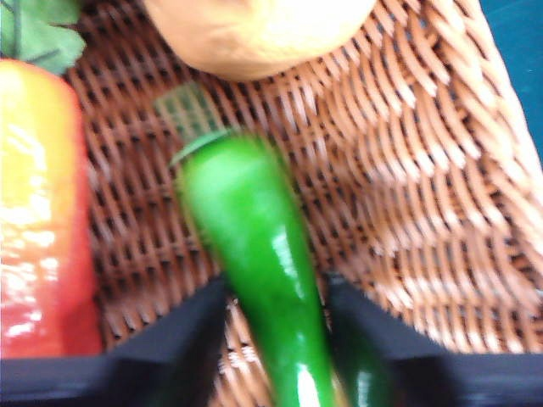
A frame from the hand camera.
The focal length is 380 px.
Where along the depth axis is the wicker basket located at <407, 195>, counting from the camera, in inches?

5.2 inches

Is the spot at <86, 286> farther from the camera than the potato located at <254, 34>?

yes

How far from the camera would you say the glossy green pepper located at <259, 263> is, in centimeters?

11.6 centimeters

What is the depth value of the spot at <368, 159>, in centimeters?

13.9 centimeters

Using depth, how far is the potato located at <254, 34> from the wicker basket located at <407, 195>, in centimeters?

7.2 centimeters

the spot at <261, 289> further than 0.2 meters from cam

no

